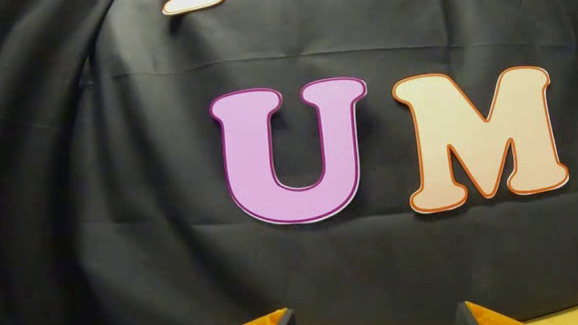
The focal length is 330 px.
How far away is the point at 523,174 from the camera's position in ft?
1.604

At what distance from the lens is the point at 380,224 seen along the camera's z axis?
1.818 ft

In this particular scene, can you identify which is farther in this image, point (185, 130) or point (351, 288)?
point (185, 130)

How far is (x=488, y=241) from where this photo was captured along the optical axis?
49.8 cm

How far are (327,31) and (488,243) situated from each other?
581 mm

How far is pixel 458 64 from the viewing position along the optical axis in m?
0.532

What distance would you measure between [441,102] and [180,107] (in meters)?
0.536

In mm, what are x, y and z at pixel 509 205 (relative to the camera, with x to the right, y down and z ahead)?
(410, 94, 492)

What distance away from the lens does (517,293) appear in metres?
0.468

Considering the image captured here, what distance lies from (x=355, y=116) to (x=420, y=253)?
317 millimetres

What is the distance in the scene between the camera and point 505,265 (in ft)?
1.576

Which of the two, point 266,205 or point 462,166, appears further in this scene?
point 266,205

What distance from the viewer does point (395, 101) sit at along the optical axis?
55.8cm

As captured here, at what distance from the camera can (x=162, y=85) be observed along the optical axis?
0.675 meters

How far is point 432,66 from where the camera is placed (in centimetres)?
54.7

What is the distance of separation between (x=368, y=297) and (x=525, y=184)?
15.83 inches

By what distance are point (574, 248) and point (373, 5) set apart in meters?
0.738

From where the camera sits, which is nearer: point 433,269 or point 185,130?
point 433,269

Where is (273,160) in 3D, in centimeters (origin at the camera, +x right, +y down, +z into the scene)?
(-3.1, -0.4, 61.1)

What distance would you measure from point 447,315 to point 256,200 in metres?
0.462

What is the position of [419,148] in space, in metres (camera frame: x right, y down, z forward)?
(0.234, -0.030, 0.541)
